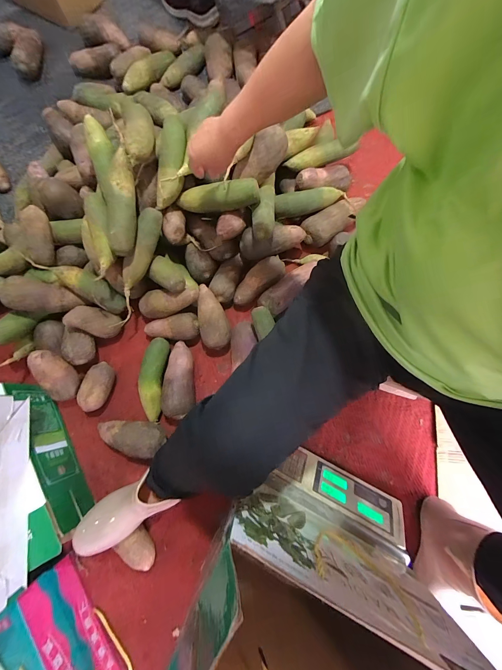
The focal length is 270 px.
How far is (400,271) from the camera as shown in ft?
0.902

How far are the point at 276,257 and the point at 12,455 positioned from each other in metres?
0.685

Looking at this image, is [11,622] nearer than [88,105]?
Yes

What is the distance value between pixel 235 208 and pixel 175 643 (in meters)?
0.980

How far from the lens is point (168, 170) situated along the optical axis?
23.86 inches

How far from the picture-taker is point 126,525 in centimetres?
53.2

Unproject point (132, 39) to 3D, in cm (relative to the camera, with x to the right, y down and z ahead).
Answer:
(-41.1, -102.6, 95.2)

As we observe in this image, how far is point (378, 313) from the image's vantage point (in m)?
0.339

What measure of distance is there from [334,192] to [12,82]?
111.7cm

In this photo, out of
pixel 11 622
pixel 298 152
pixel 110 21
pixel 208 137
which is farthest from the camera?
pixel 110 21

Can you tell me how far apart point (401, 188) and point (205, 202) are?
19.27 inches

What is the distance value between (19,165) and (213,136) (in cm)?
85.4

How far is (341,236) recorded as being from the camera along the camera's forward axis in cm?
72.3

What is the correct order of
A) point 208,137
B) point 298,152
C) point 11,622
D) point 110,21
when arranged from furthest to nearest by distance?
point 110,21, point 298,152, point 11,622, point 208,137

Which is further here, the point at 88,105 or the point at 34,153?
the point at 34,153

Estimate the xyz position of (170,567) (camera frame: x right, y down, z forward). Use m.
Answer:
(-0.180, 0.519, 0.612)

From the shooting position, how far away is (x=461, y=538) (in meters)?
0.476

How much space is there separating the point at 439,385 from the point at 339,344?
122 mm

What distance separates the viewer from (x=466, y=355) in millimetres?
258

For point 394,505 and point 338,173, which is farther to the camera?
point 338,173

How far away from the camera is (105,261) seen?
58.8cm

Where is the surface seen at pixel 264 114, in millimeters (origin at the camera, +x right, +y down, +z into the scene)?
(18, -290, 361)

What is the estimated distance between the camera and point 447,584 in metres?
0.497
